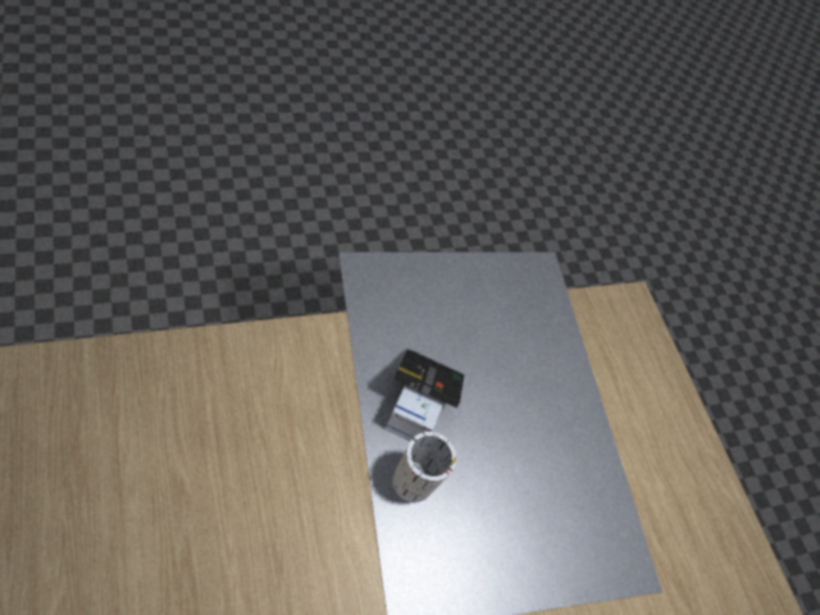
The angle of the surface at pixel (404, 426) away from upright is 0°.
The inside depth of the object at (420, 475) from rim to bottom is 9.0 centimetres.
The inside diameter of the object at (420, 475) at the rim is 5.2 centimetres.
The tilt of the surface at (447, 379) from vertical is 49°.
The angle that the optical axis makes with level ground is 56°.
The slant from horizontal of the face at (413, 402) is 0°.
